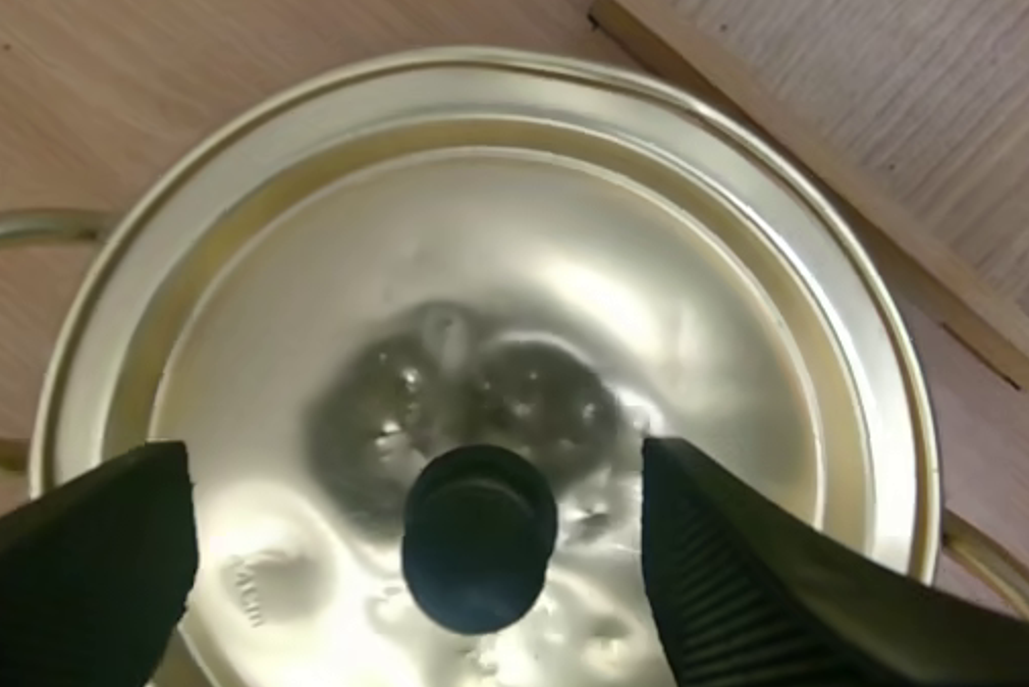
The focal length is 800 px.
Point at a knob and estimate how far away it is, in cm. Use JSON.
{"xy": [477, 537], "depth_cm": 12.2}
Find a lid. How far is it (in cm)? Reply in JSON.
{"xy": [508, 276], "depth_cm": 14.9}
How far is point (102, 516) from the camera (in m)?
0.091
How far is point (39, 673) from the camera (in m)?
0.079
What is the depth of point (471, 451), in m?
0.141
